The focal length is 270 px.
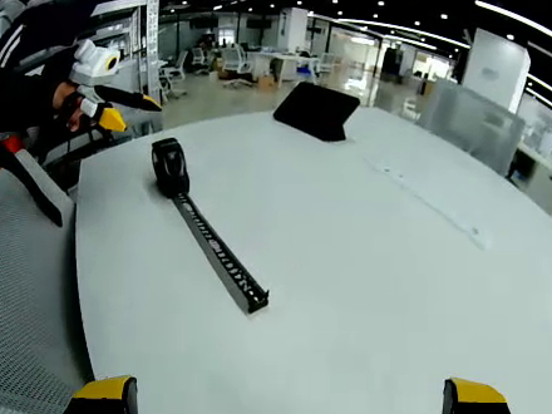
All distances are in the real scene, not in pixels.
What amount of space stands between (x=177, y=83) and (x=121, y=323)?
5.111 meters

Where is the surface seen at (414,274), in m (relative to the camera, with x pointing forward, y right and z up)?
(0.307, 0.182, -0.083)

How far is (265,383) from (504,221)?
1.998ft

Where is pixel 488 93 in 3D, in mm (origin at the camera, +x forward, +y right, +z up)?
(3245, 3605, 2207)

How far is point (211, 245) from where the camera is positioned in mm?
318

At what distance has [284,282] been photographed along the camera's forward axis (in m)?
0.286

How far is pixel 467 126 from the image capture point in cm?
90.4

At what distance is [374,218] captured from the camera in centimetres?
39.3

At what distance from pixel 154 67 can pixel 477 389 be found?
129.0 cm

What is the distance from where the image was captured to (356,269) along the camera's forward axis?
0.309 metres

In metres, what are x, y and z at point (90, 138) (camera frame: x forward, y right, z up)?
(0.910, -0.781, 0.324)

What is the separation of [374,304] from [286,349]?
11.4cm

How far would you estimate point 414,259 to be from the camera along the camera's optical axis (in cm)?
33.0

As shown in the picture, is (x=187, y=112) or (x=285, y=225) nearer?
(x=285, y=225)

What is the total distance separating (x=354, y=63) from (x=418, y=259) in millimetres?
5844

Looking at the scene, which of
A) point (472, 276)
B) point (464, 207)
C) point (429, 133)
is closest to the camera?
point (472, 276)

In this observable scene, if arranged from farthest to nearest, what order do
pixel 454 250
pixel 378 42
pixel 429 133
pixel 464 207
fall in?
pixel 378 42, pixel 429 133, pixel 464 207, pixel 454 250

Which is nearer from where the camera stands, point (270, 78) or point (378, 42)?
point (270, 78)

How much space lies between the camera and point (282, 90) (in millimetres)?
4119

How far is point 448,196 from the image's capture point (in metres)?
0.486

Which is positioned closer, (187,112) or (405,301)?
(405,301)

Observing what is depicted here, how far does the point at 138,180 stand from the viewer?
1.475 ft

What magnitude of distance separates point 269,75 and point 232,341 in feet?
15.480
